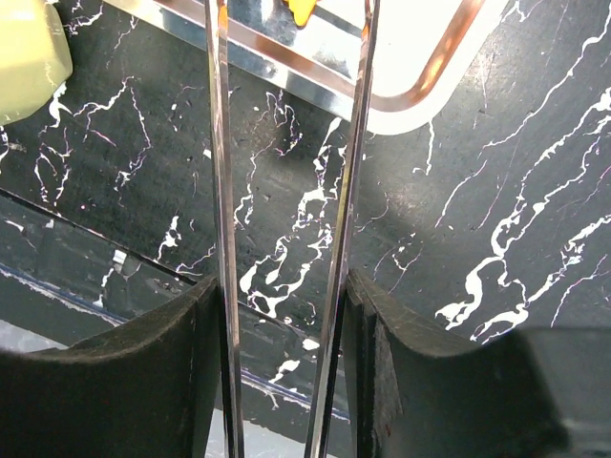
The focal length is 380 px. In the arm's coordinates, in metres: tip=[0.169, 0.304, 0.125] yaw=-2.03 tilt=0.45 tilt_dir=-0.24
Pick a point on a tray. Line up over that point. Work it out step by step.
Tray: pixel (430, 38)
Spot straight below the gripper: (307, 187)
Error right in the picture ~ 0.066 m
Error up in the picture ~ 0.090 m
Picture right, in the arm's axes = (cos(yaw), sin(yaw)) = (cos(-2.03), sin(-2.03)) = (-0.443, -0.896)
Picture up, in the arm's axes = (-sin(yaw), cos(yaw)) = (0.896, -0.443)
Move = error right * picture right + error up * picture up = 0.066 * (-0.443, -0.896) + 0.090 * (0.896, -0.443) = (0.051, -0.099) m
Target = tip + move = (0.169, 0.304) + (0.051, -0.099) = (0.220, 0.205) m
Length of the move = sqrt(0.051**2 + (-0.099)**2) = 0.111 m
Already lined up (within 0.02 m)? 0.111 >= 0.02, so no
